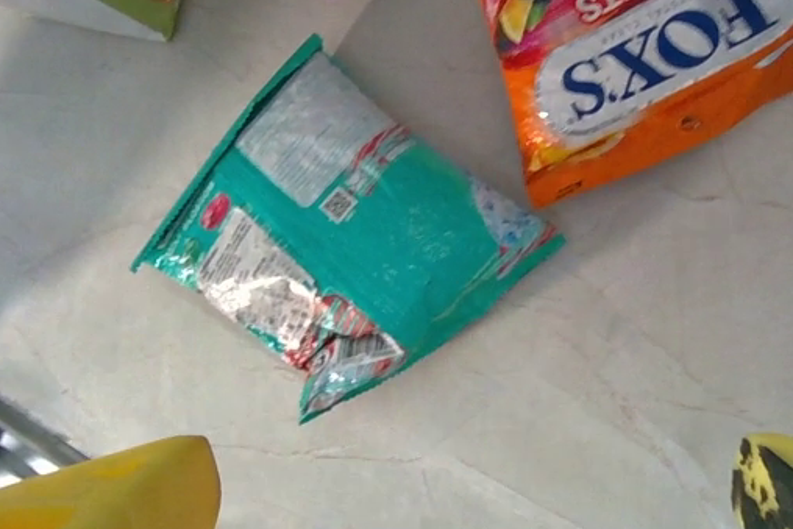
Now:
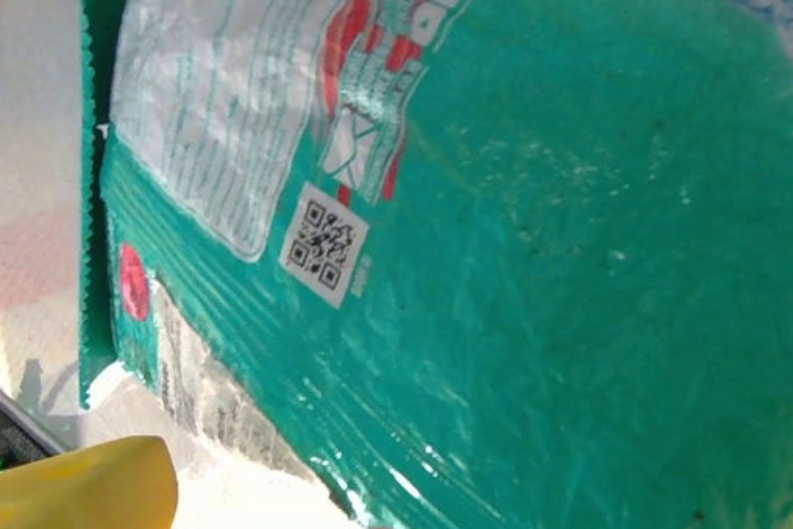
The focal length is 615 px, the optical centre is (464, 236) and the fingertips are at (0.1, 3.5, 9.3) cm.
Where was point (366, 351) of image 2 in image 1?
[345, 237]
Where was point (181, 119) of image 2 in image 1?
[289, 155]
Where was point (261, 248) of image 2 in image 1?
[311, 203]
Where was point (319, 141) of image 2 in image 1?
[346, 176]
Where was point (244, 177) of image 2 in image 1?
[311, 179]
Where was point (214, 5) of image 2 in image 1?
[320, 126]
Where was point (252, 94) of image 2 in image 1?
[325, 156]
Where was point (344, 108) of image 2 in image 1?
[359, 169]
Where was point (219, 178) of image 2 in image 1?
[299, 178]
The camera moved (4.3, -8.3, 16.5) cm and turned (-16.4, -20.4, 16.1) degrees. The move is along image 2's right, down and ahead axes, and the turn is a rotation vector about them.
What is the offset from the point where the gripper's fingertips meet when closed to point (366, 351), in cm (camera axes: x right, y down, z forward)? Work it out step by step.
Match in image 1: (345, 237)
Lens distortion: small
Without the rotation = (345, 237) rotated by (16.4, 20.4, -16.1) degrees = (544, 60)
Parallax in y = 60 - 351 = -291 px
Pixels from centre = 60 - 236 = -176 px
Depth = (focal length × move down - pixels from centre × move ahead) / parallax = (615 × (-8.3) - (-176) × 16.5) / (-291) = (-5104.5 - (-2904)) / (-291) = -2200.5 / (-291) = 7.6 cm
Right of the camera = (x - centre x) × depth / focal length = (366 - 464) × 7.6 / 615 = -1.2 cm
Down from the camera = (y - centre y) × depth / focal length = (351 - 236) × 7.6 / 615 = 1.4 cm
From the fingertips = (right, down, depth) - fingertips = (-1.2, 1.4, 7.6) - (0.1, 3.5, 9.3) = (-1.3, -2.1, -1.7) cm
Would the fingertips close on that exact spot? no
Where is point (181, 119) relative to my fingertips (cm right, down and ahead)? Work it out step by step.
Match in image 1: (289, 155)
Lens distortion: small
Without the rotation = (289, 155) rotated by (16.4, 20.4, -16.1) degrees = (465, -4)
Parallax in x = 465 - 181 = 284 px
Pixels from centre = 465 - 464 = 1 px
Depth = (focal length × move right - pixels from centre × move ahead) / parallax = (615 × 4.3 - 1 × 16.5) / 284 = (2644.5 - 16.5) / 284 = 2628 / 284 = 9.3 cm
Right of the camera = (x - centre x) × depth / focal length = (181 - 464) × 9.3 / 615 = -4.3 cm
Down from the camera = (y - centre y) × depth / focal length = (119 - 236) × 9.3 / 615 = -1.8 cm
From the fingertips = (right, down, depth) - fingertips = (-4.3, -1.8, 9.3) - (0.1, 3.5, 9.3) = (-4.4, -5.3, 0.0) cm
Would the fingertips close on that exact spot? no
